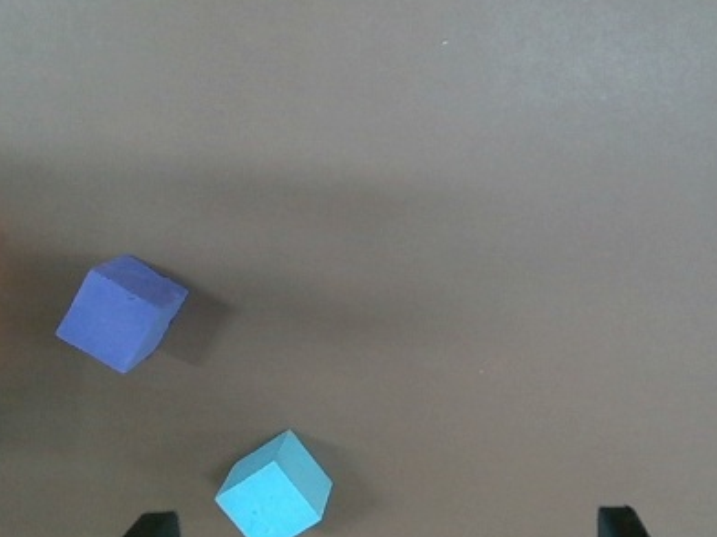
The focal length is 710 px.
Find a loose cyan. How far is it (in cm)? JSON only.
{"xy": [275, 492], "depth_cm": 54.0}
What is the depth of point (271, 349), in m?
0.576
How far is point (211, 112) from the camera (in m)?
0.537
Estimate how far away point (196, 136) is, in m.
0.542
